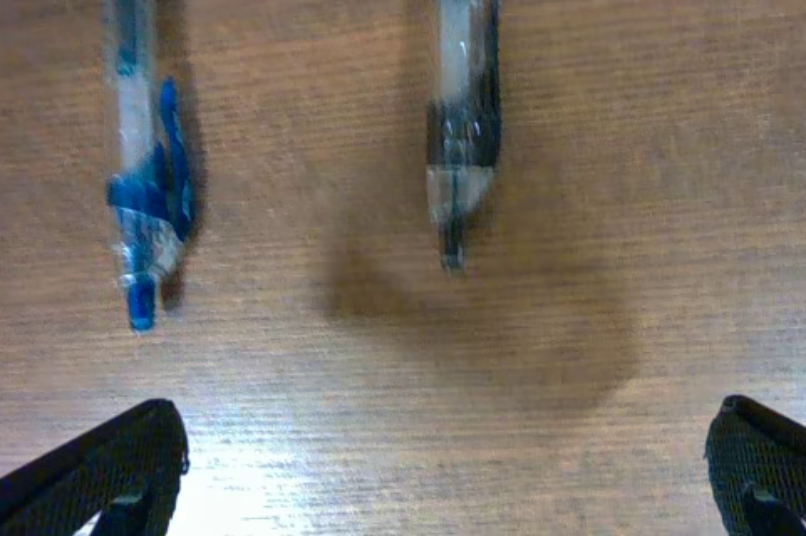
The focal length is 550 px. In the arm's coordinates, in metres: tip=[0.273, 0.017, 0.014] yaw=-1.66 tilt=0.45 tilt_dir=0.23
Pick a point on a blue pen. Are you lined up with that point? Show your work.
Blue pen: pixel (149, 195)
Where the gripper would land: (468, 388)
Offset right in the image ≈ -0.067 m
Offset up in the image ≈ 0.041 m
Image right, in the arm's axes = (cos(yaw), sin(yaw)) = (cos(-1.66), sin(-1.66)) = (-0.089, -0.996)
Image up, in the arm's axes = (-sin(yaw), cos(yaw)) = (0.996, -0.089)
Move = offset right × image right + offset up × image up = -0.067 × (-0.089, -0.996) + 0.041 × (0.996, -0.089) = (0.047, 0.063) m
Target = tip + move = (0.273, 0.017) + (0.047, 0.063) = (0.320, 0.080) m
Length of the move = √(0.047² + 0.063²) = 0.079 m
Lined up (within 0.02 m)? 0.079 ≥ 0.02, so no
